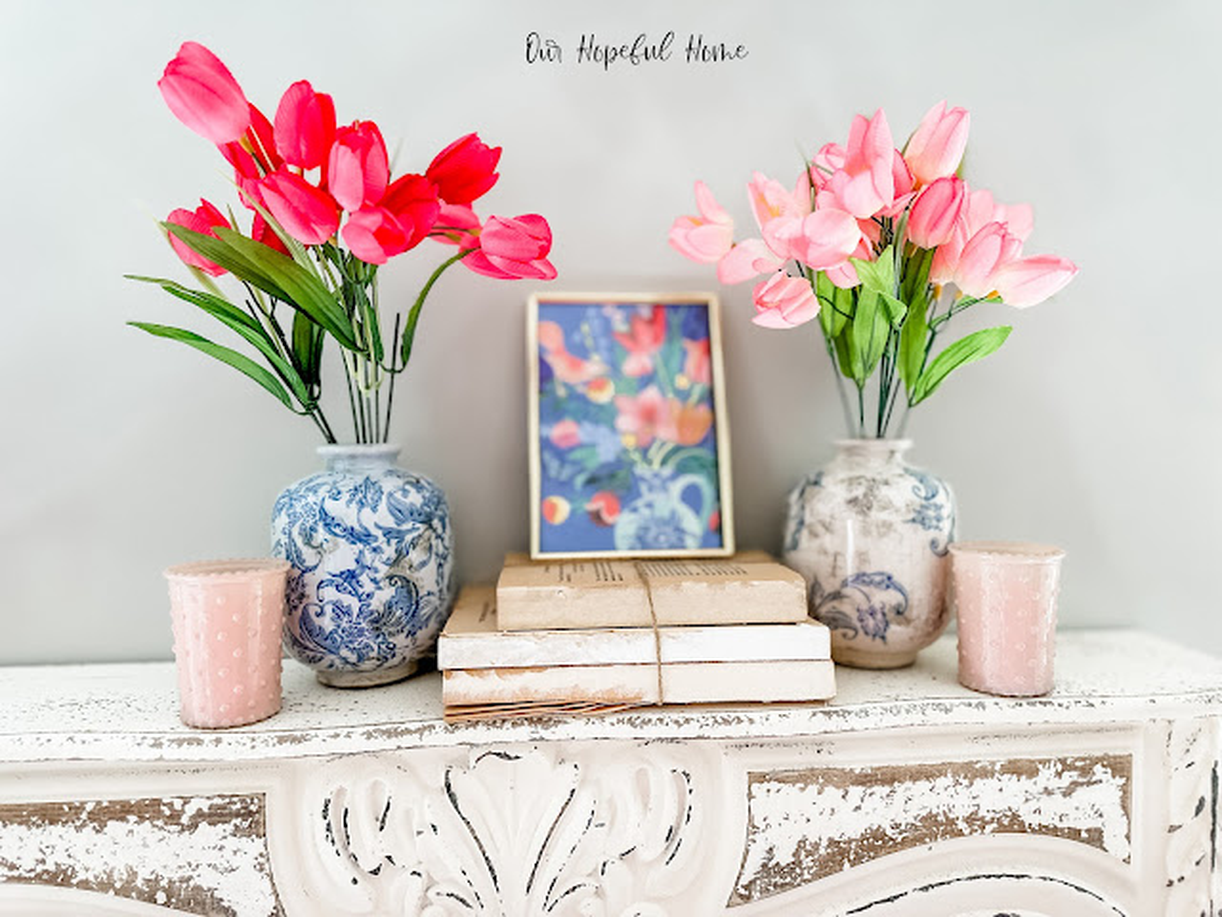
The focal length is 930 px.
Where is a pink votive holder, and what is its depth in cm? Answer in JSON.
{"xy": [228, 639], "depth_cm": 49.5}
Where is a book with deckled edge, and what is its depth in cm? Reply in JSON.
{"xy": [644, 682], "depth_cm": 51.0}
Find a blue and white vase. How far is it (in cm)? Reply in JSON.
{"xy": [363, 566], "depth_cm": 54.1}
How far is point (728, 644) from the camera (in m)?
0.512
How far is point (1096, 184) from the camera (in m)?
0.691
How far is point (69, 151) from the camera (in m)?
0.640
